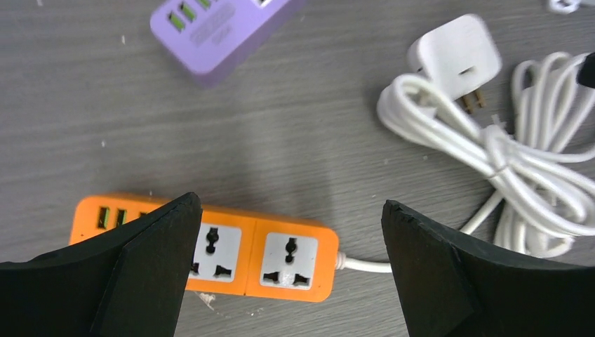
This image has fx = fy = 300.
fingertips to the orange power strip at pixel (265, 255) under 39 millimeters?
No

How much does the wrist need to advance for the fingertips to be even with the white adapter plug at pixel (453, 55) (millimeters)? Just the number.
137

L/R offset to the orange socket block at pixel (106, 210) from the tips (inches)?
4.3 to the left

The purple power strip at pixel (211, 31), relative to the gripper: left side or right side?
left

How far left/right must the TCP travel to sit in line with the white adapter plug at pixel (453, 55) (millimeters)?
126 to the right

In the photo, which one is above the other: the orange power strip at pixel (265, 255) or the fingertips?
The fingertips

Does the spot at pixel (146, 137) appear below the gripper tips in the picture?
No

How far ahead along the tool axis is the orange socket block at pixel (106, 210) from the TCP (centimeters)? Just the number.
1.3

